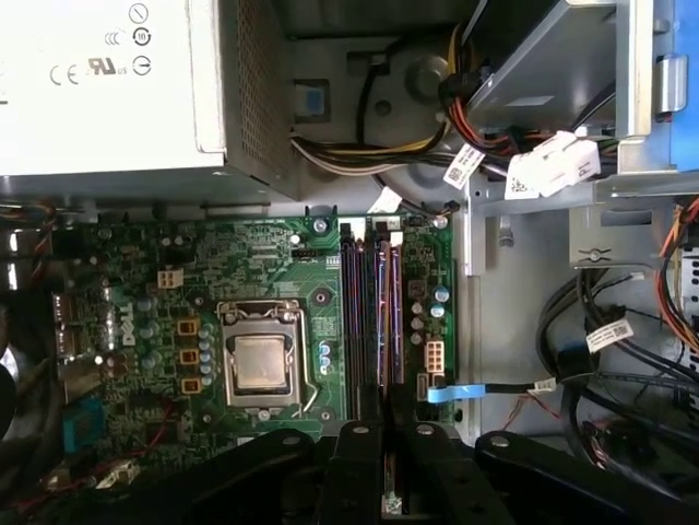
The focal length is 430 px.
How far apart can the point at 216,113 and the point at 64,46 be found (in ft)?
0.147

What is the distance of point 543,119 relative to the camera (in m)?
0.231

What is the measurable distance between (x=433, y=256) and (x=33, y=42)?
207 millimetres

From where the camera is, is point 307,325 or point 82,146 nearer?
point 82,146

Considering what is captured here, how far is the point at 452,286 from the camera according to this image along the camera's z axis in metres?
0.264

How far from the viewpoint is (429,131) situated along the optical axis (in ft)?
0.866

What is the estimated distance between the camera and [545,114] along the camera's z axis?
0.724ft

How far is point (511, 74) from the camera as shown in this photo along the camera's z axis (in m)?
0.162

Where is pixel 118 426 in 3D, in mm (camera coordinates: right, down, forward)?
(-148, 101, 273)

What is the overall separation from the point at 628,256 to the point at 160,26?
226 mm

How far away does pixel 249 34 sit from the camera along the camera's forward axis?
0.151 m

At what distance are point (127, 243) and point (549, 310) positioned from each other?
0.875 ft

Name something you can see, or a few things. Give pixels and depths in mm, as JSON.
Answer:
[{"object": "processor socket", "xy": [263, 366], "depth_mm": 263}, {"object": "green motherboard", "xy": [142, 273], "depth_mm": 265}]

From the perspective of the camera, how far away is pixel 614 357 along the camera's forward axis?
0.264 meters

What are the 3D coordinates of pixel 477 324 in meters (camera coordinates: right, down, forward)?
(0.083, 0.037, 0.281)

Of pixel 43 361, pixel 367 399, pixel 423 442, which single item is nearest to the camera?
pixel 423 442

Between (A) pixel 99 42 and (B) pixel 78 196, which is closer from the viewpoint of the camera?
(A) pixel 99 42

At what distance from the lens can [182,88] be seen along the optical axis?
116 millimetres
